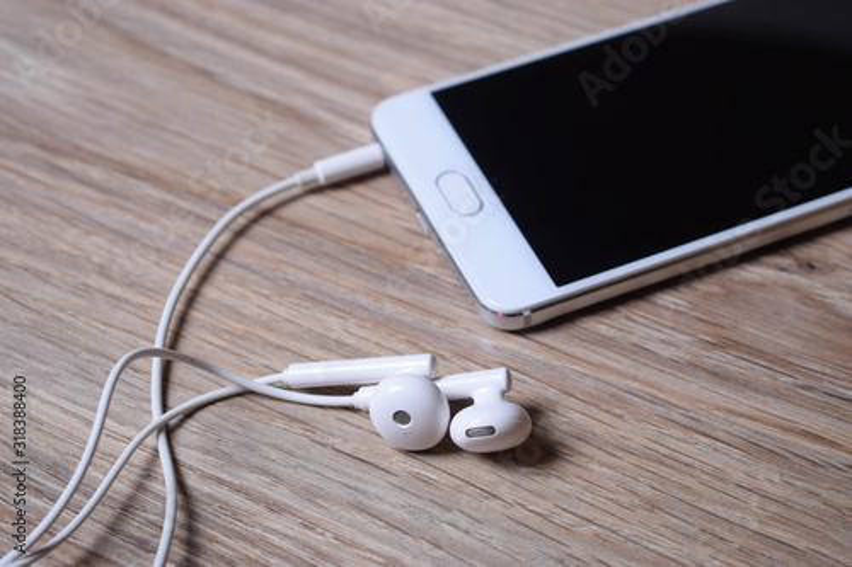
Say the depth of the earbud stem located at column 356, row 372. Answer in a sentence.
The depth is 29.2 centimeters.
Say the depth of the white plug connector. Answer in a sentence.
The depth is 32.9 centimeters.
Say the depth of pixel column 133, row 148. Answer in a sentence.
The depth is 33.8 centimeters.
Say the depth of pixel column 51, row 457. Answer in a sentence.
The depth is 29.1 centimeters.
Say the depth of pixel column 464, row 50. Answer in a sentence.
The depth is 35.9 centimeters.
